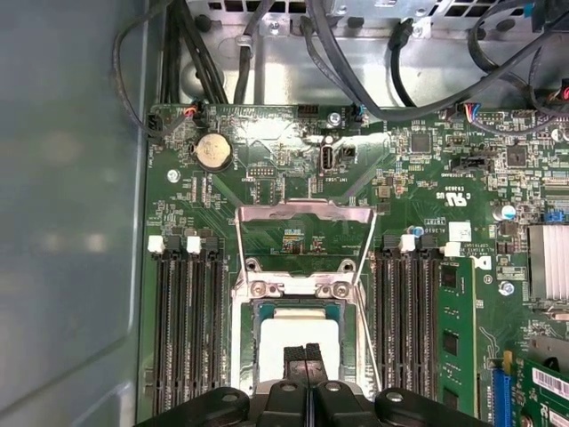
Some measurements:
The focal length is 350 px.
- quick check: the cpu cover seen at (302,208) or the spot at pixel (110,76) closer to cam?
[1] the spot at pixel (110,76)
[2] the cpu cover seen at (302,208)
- [1]
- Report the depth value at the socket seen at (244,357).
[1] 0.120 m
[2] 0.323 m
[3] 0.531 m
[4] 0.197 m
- [4]
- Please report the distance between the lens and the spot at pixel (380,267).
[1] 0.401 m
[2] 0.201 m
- [2]
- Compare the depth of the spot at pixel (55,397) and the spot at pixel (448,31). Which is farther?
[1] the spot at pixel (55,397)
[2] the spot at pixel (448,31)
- [2]
